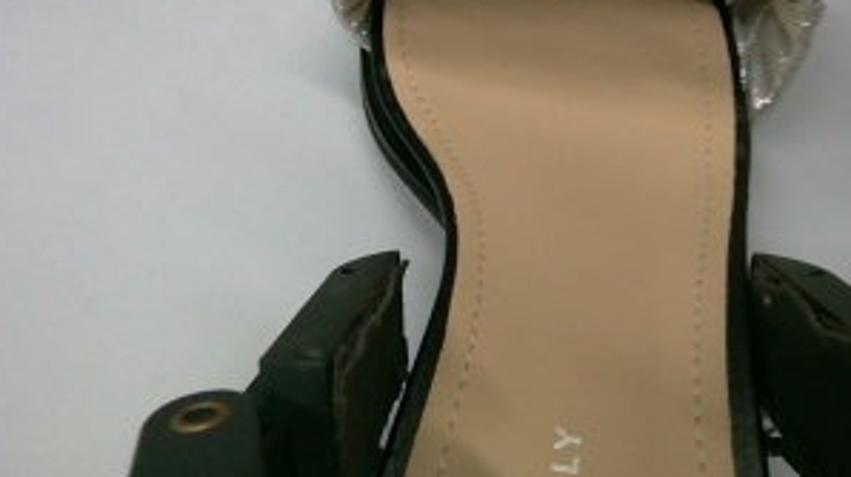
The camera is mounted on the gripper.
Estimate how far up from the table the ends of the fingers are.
The tips are 1.7 centimeters up.

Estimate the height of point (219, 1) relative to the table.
It's 0.0 centimeters up.

